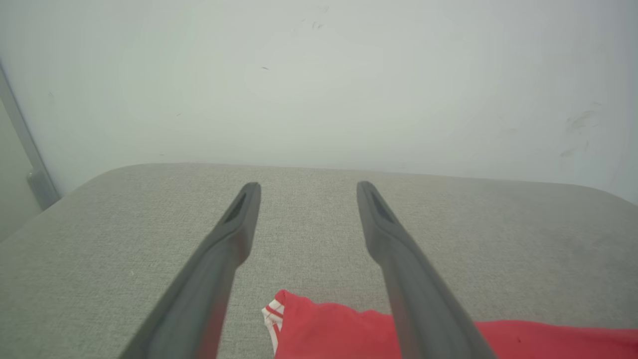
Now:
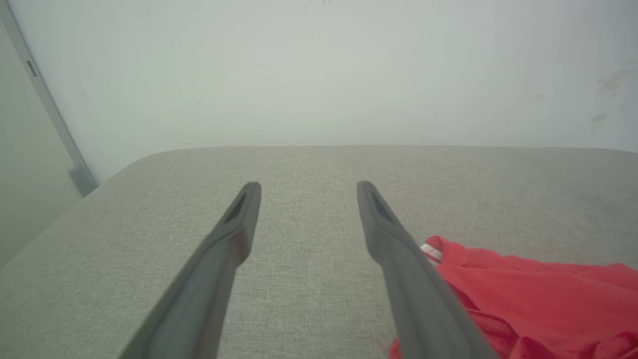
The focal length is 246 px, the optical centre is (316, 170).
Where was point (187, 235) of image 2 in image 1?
[151, 271]
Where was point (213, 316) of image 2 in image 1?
on the gripper
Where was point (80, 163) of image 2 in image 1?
[42, 170]
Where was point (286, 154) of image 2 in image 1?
[266, 177]
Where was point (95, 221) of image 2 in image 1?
[48, 247]
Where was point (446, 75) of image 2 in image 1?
[428, 104]
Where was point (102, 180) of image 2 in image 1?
[66, 191]
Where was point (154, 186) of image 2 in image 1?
[119, 207]
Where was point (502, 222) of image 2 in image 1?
[480, 264]
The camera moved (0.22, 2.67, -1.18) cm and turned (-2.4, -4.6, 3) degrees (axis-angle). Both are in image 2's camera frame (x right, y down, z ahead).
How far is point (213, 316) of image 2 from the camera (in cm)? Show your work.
Same point in image 1: it moves with the camera, so can't triangulate
Estimated depth ≈ 6.0 cm
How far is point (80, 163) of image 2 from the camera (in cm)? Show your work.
Same point in image 1: (42, 170)
Lens distortion: too large to triangulate
Estimated depth ≈ 72.2 cm
